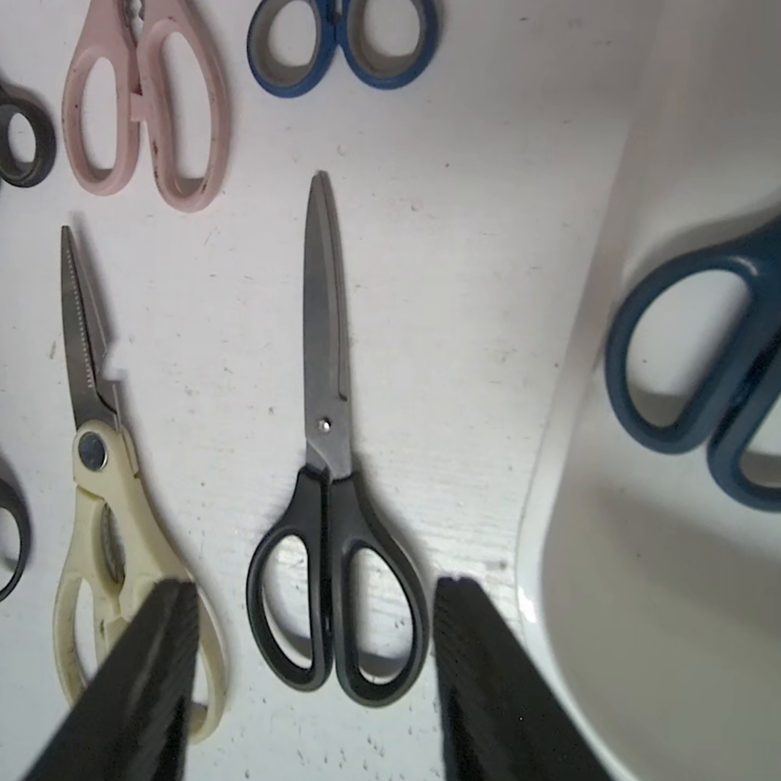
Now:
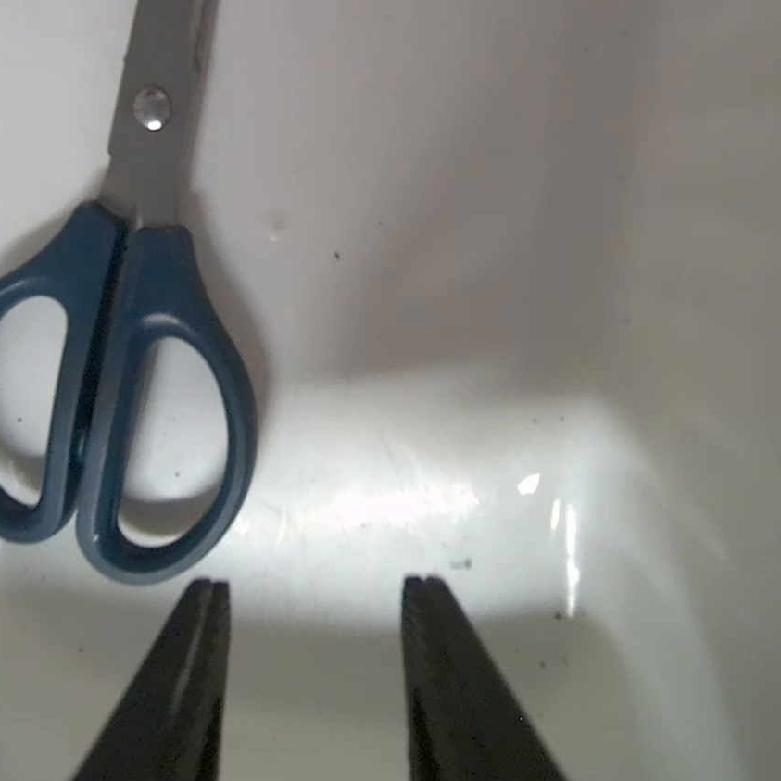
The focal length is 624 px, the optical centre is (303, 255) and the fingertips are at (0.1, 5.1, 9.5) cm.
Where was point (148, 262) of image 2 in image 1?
out of view
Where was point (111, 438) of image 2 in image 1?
[771, 392]
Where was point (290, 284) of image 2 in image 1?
out of view
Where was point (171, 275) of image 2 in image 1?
out of view
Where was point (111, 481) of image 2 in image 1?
[749, 428]
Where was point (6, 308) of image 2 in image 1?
[686, 274]
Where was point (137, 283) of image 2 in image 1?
out of view
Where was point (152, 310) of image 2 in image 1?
out of view
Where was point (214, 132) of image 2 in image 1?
out of view
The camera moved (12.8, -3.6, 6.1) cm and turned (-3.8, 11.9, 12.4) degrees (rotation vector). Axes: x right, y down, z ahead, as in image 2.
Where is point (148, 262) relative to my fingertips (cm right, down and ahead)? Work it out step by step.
Same point in image 1: out of view, so can't triangulate
Depth by eye ≈ 12.0 cm
Right of the camera = (x - centre x) * depth / focal length = (148 - 303) * 12.0 / 624 = -3.0 cm
Down from the camera = (y - centre y) * depth / focal length = (262 - 255) * 12.0 / 624 = 0.1 cm
Offset = (right, down, depth) - fingertips = (-3.0, 0.1, 12.0) - (0.1, 5.1, 9.5) = (-3.1, -5.0, 2.5) cm
Between the fingers? no
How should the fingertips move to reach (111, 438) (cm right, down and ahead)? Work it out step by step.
Same point in image 1: (771, 392)
Lens distortion: small
Without the rotation = (771, 392) rotated by (3.8, -11.9, -12.4) degrees = (603, 258)
Parallax in x = 603 - 111 = 492 px
Pixels from centre = 603 - 303 = 300 px
Depth = (focal length * move right - pixels from centre * move ahead) / parallax = (624 * 12.8 - 300 * 6.1) / 492 = (7987.2 - 1830) / 492 = 6157.2 / 492 = 12.5 cm
Right of the camera ≈ -3.9 cm
Down from the camera ≈ 3.4 cm
Offset = (right, down, depth) - fingertips = (-3.9, 3.4, 12.5) - (0.1, 5.1, 9.5) = (-4.0, -1.7, 3.0) cm
Between the fingers? no
